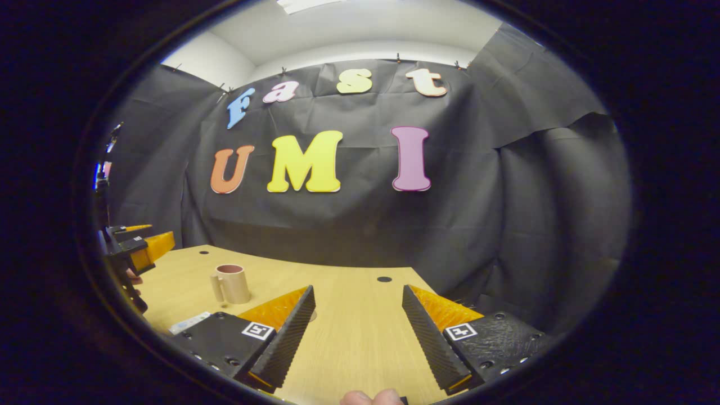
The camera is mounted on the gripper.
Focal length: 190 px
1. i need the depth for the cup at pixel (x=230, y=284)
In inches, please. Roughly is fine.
Maybe 12 inches.
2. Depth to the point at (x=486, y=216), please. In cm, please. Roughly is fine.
The point at (x=486, y=216) sits about 62 centimetres away.
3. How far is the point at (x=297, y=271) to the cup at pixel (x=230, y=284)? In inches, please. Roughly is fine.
Around 14 inches.
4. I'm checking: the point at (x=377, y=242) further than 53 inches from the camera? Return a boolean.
false
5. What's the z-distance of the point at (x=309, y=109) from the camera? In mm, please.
Roughly 784 millimetres from the viewpoint.
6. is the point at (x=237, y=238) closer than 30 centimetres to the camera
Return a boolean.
false
